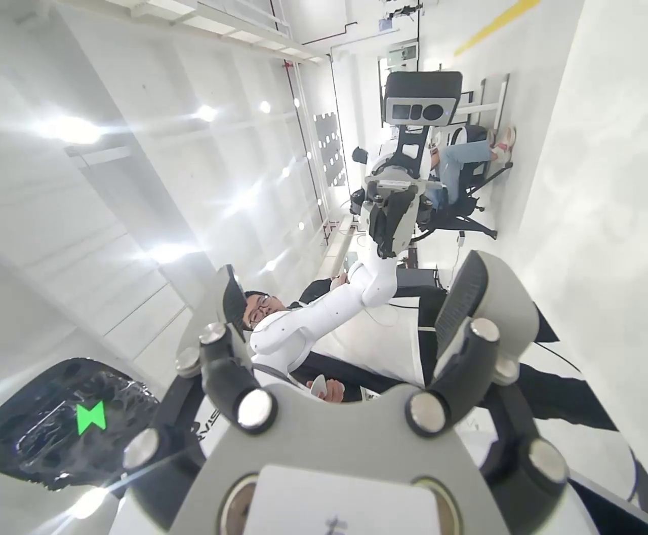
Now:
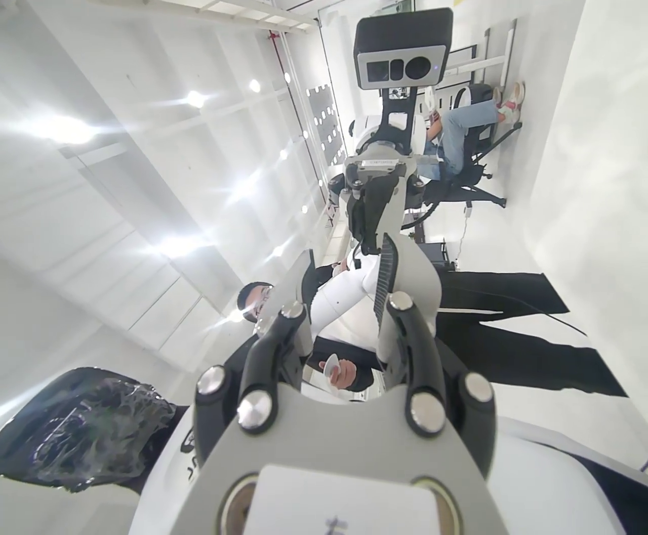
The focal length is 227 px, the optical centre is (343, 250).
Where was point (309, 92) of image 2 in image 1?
[315, 117]
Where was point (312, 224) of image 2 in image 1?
[307, 241]
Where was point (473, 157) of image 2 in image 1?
[467, 190]
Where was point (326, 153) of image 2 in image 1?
[327, 175]
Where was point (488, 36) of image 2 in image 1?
[483, 85]
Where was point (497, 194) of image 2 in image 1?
[488, 226]
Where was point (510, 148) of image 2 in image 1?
[501, 184]
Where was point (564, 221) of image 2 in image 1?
[549, 248]
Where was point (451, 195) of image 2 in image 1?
[445, 223]
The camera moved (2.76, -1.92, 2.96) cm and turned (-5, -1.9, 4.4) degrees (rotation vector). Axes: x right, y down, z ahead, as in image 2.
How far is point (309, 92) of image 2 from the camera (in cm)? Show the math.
Same point in image 1: (315, 117)
Lens distortion: small
Corrected for the turn = (315, 117) rotated by (5, 1.9, -4.4) degrees = (310, 92)
Shift in x = 310 − 309 = 1 px, too small to triangulate
Estimated depth ≈ 657.2 cm
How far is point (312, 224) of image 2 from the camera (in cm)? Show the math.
Same point in image 1: (307, 241)
Lens distortion: small
Corrected for the turn = (307, 241) rotated by (5, 1.9, -4.4) degrees = (313, 224)
Shift in x = 313 − 312 = 1 px, too small to triangulate
Estimated depth ≈ 699.8 cm
